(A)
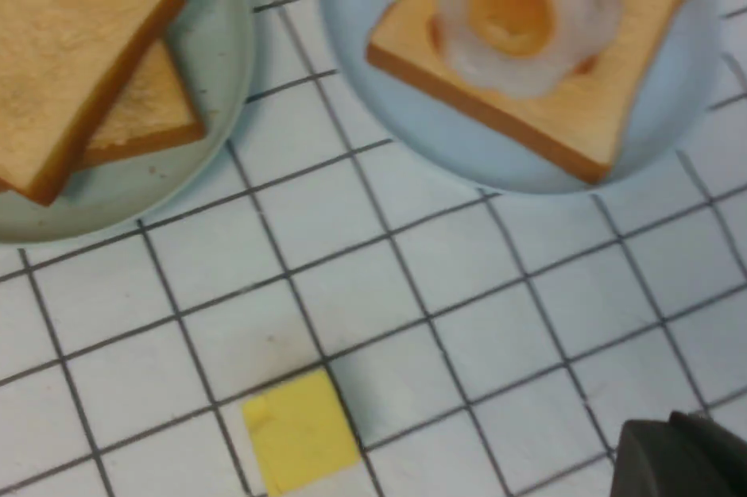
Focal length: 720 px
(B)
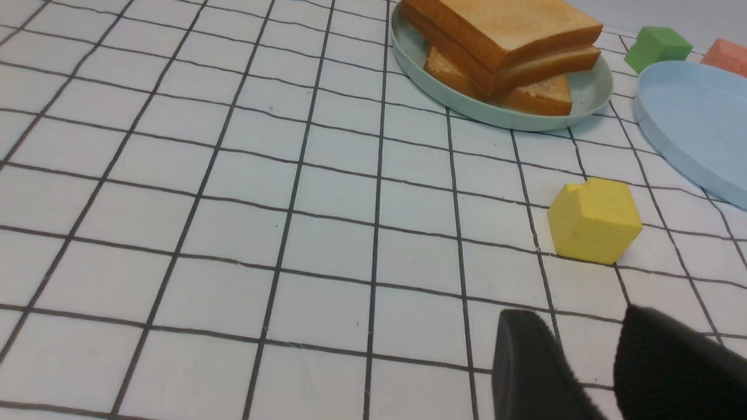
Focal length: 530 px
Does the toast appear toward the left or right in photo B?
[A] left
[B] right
B
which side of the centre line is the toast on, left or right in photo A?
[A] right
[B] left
A
